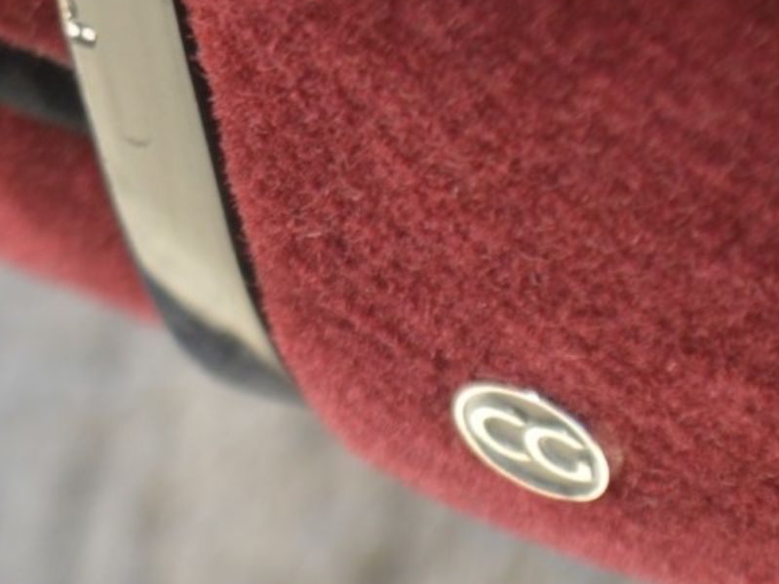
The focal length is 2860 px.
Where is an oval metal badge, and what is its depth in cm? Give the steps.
Position in the image: (530, 442)
Edges: (455, 395), (607, 487)
Size in the image = √((607 − 455)² + (487 − 395)²) = 178 px
Actual size ≈ 2.4 cm
Depth = focal length × actual size ÷ size in the image = 2860 × 2.4 ÷ 178 = 38.6 cm
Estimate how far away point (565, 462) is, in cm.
38.8
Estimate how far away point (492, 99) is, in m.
0.342
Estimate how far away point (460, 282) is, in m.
0.369
